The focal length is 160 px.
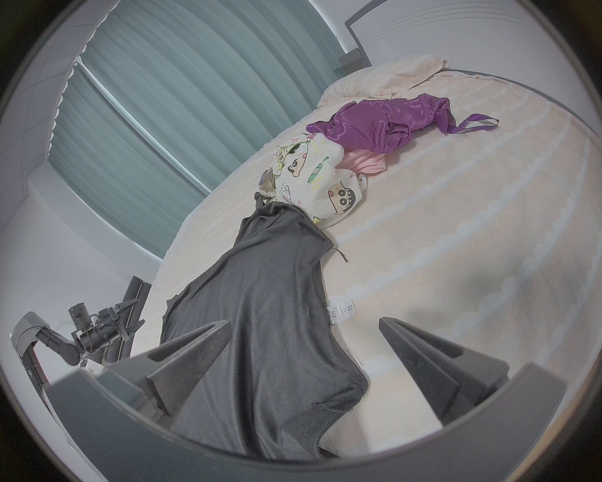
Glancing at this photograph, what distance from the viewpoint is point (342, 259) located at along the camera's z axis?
0.668ft

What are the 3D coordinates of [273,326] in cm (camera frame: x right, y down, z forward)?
(-3.5, 11.0, 19.6)

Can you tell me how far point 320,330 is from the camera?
0.17 m

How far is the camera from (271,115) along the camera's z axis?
46.31 inches

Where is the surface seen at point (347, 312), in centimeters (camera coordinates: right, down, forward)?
(5.1, 7.7, 16.4)

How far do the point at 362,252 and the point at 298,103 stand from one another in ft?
5.03

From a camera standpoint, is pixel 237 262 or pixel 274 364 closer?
pixel 274 364

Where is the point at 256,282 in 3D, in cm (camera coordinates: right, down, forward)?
(-7.3, 6.8, 26.1)

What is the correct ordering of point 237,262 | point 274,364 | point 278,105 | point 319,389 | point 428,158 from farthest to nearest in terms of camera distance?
point 278,105 > point 237,262 > point 428,158 > point 274,364 > point 319,389

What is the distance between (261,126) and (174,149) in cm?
86.6

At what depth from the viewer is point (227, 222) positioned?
20.90 inches

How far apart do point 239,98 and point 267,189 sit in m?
1.32

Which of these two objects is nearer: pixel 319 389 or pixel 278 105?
pixel 319 389

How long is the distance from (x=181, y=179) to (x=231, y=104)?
89.0cm

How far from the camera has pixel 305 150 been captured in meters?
0.25

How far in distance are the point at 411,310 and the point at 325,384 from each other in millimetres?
109

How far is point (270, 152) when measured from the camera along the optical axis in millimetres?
800

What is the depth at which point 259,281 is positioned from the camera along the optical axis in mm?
259

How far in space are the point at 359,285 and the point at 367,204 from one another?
0.403 ft

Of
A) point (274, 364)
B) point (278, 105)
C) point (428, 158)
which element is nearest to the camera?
point (274, 364)

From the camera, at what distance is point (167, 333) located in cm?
36.0

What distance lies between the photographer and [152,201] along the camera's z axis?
4.757 ft

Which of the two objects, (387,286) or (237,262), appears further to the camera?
(237,262)
